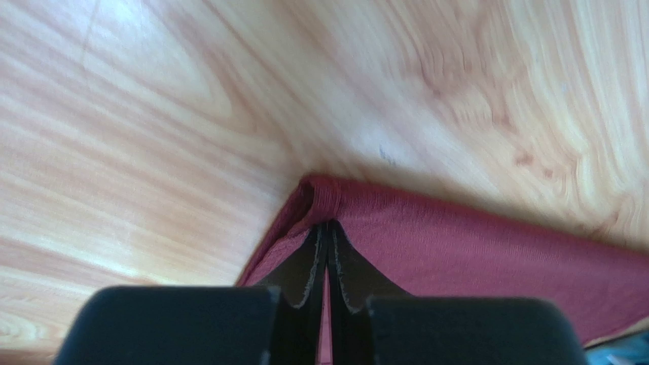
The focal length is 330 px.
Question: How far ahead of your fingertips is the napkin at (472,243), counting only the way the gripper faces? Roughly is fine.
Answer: 15 millimeters

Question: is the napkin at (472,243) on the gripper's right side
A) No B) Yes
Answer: B

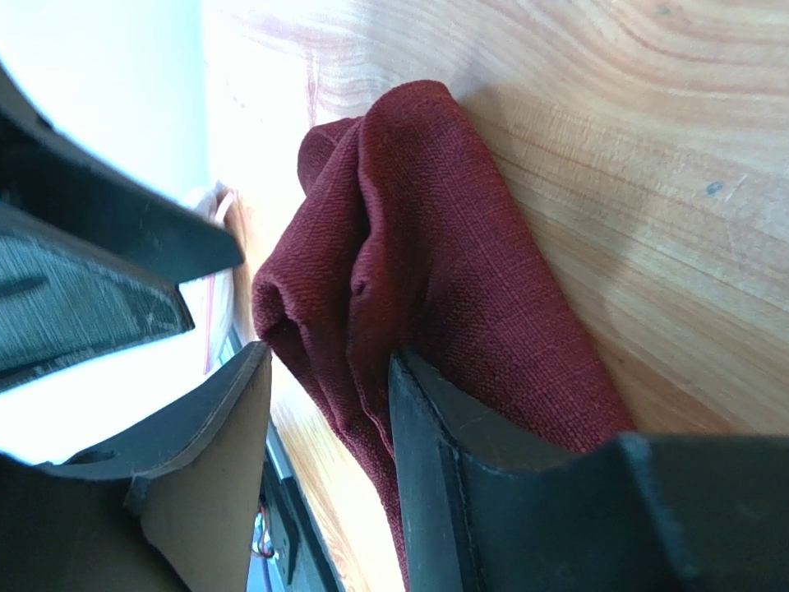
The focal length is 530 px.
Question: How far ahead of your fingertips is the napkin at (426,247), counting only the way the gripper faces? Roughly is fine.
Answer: 17 millimeters

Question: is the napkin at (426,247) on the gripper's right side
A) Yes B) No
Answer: A

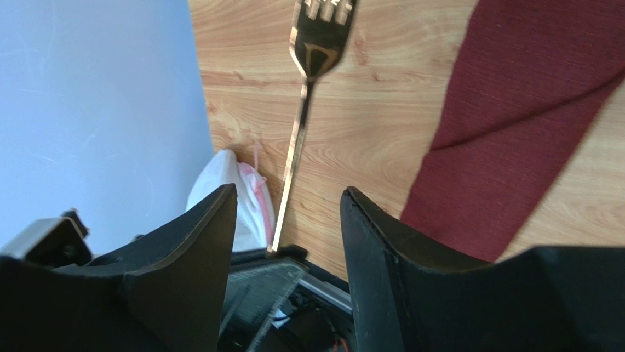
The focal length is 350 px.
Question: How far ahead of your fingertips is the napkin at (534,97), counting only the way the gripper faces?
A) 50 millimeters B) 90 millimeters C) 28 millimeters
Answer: B

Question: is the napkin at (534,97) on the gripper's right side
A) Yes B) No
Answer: A

